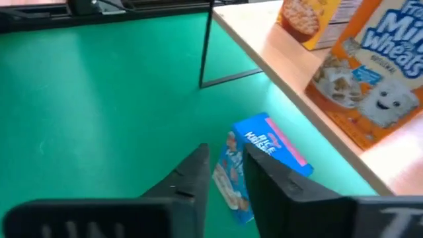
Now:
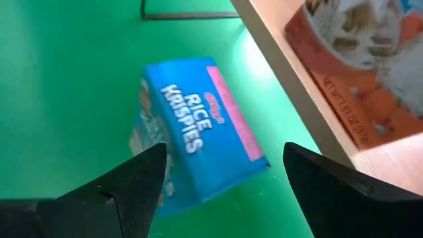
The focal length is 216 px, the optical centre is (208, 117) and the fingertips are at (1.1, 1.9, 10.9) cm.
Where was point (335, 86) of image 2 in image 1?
[340, 118]
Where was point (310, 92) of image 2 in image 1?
[326, 122]
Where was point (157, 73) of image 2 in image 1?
[240, 127]
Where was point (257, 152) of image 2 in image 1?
[303, 161]
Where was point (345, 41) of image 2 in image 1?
[338, 95]
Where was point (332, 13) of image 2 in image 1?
[328, 82]
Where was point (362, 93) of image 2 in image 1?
[354, 120]
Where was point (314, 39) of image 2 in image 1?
[322, 95]
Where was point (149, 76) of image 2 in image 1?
[236, 129]
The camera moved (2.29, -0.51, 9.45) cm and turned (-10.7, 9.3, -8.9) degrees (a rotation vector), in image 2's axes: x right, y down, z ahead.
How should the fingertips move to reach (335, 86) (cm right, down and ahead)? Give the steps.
In image 1: (340, 118)
Lens distortion: small
Corrected for the turn = (340, 118) rotated by (10.7, -9.3, 8.9) degrees = (298, 95)
Disparity in x = 298 − 335 = -37 px
Pixels from centre = 298 − 208 = 90 px
Depth = (focal length × move right − pixels from centre × move ahead) / disparity = (216 × 2.29 − 90 × 9.45) / (-37) = (494.64 − 850.5) / (-37) = -355.86 / (-37) = 9.6 cm
Right of the camera = (x − centre x) × depth / focal length = (335 − 208) × 9.6 / 216 = 5.6 cm
Down from the camera = (y − centre y) × depth / focal length = (86 − 117) × 9.6 / 216 = -1.4 cm
Offset = (right, down, depth) − fingertips = (5.6, -1.4, 9.6) − (1.1, 1.9, 10.9) = (4.5, -3.3, -1.3) cm
Between the fingers? no
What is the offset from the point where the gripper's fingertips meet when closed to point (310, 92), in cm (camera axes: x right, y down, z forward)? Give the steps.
In image 1: (326, 122)
Lens distortion: small
Corrected for the turn = (326, 122) rotated by (10.7, -9.3, 8.9) degrees = (285, 97)
Disparity in x = 285 − 310 = -25 px
Pixels from centre = 285 − 208 = 77 px
Depth = (focal length × move right − pixels from centre × move ahead) / disparity = (216 × 2.29 − 77 × 9.45) / (-25) = (494.64 − 727.65) / (-25) = -233.01 / (-25) = 9.3 cm
Right of the camera = (x − centre x) × depth / focal length = (310 − 208) × 9.3 / 216 = 4.4 cm
Down from the camera = (y − centre y) × depth / focal length = (92 − 117) × 9.3 / 216 = -1.1 cm
Offset = (right, down, depth) − fingertips = (4.4, -1.1, 9.3) − (1.1, 1.9, 10.9) = (3.3, -3.0, -1.6) cm
Between the fingers? no
